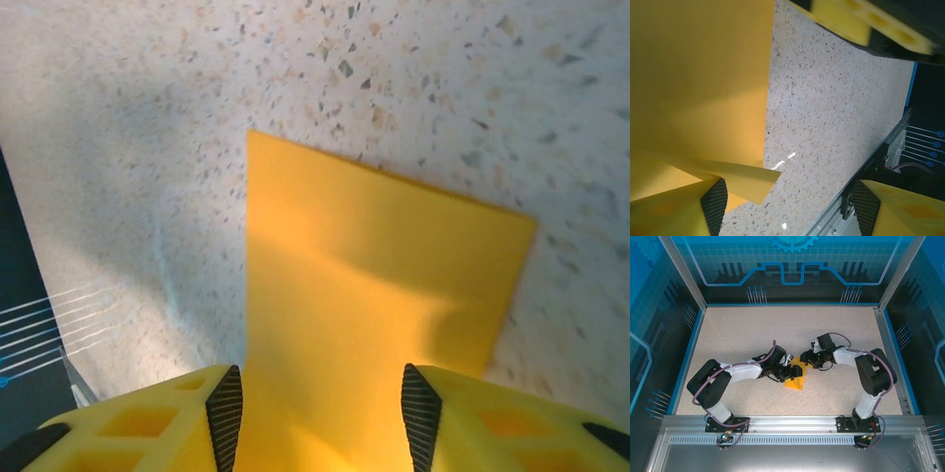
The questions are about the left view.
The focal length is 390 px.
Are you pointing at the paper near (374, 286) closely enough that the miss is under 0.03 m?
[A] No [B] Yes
[B] Yes
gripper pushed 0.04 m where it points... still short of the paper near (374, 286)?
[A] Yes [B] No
[B] No
